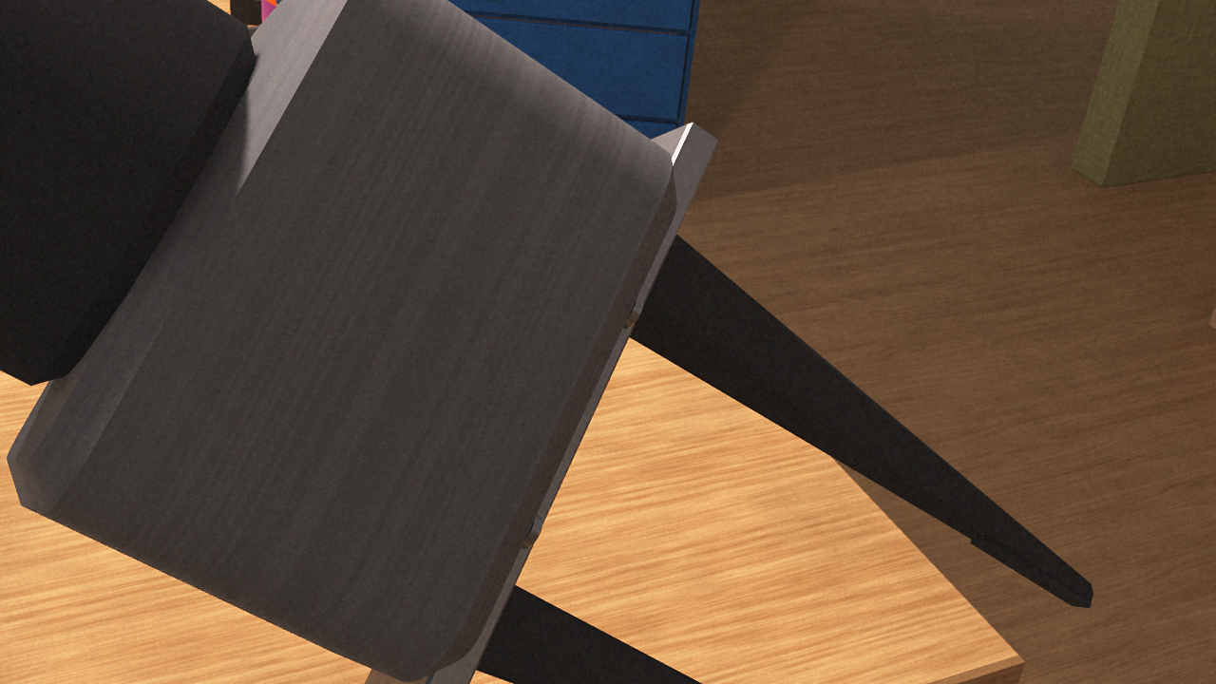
Looking through the camera, point [591, 274] is about 192 mm away.
The camera is separated from point [903, 166] by 2971 mm.
From the look of it, point [232, 8] is 854 mm from the camera.
From where the picture was taken, point [85, 338] is about 173 mm away.
Relative to the camera, point [1029, 630] sits at a depth of 1799 mm.
